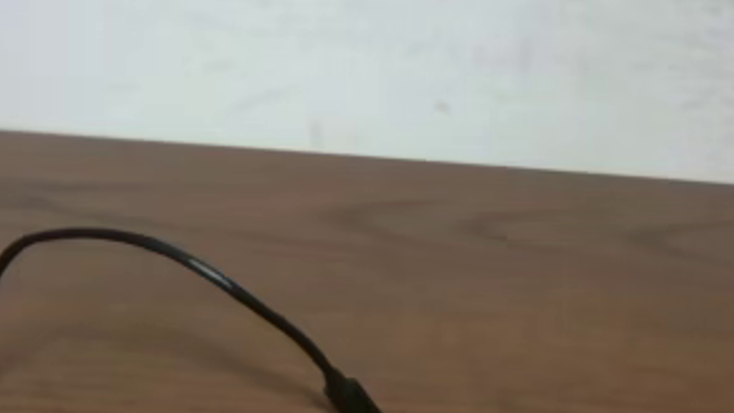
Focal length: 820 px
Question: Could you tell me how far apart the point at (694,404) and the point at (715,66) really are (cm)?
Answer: 30.0

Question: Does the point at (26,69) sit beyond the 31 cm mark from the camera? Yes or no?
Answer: Yes.

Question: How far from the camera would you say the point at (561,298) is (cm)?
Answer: 45.5

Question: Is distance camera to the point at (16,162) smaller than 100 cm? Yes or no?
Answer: Yes.

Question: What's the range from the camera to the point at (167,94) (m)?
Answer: 0.609

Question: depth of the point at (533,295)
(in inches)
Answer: 18.0

